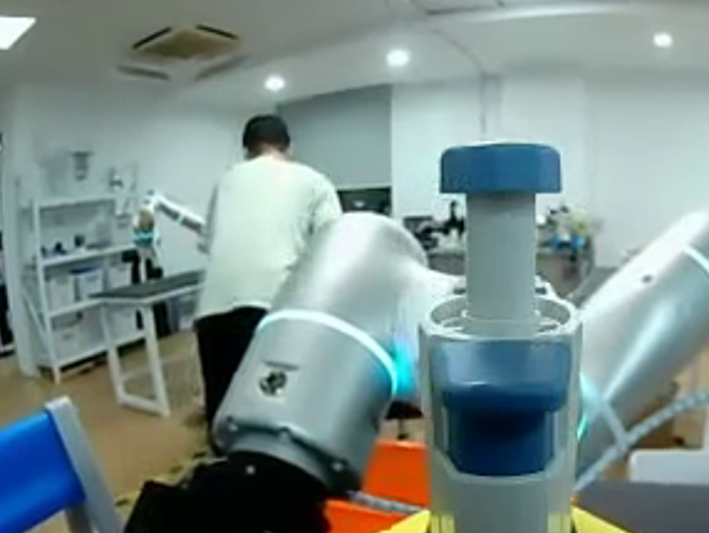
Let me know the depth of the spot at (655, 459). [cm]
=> 145.8 cm
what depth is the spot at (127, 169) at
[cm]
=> 494.9 cm
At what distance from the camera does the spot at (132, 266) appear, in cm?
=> 491.7 cm
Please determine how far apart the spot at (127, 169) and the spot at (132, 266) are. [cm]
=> 95.4 cm
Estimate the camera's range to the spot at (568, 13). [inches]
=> 128.6 in
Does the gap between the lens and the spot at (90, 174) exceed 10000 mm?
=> no
